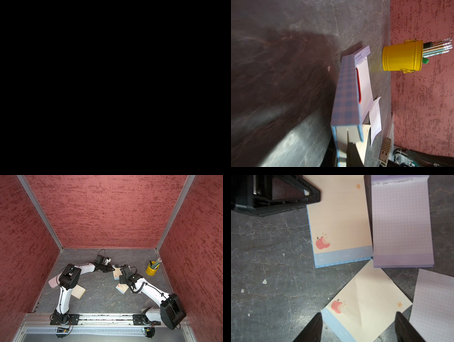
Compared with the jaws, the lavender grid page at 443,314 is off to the right.
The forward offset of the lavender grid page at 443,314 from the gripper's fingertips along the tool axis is 2.2 inches.
